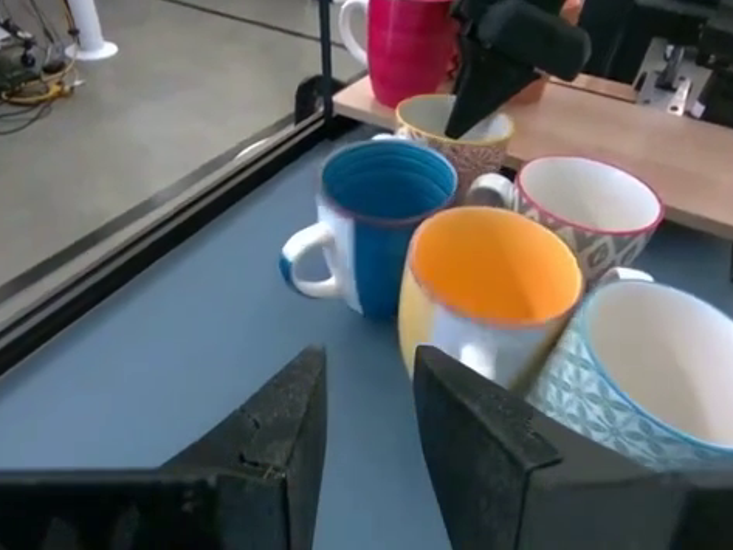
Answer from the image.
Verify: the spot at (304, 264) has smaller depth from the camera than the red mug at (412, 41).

Yes.

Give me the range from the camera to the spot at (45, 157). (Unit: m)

2.147

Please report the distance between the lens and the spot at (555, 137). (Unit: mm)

498

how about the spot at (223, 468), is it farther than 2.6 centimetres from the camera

Yes.

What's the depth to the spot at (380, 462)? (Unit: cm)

27.9

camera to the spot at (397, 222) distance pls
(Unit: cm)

29.3

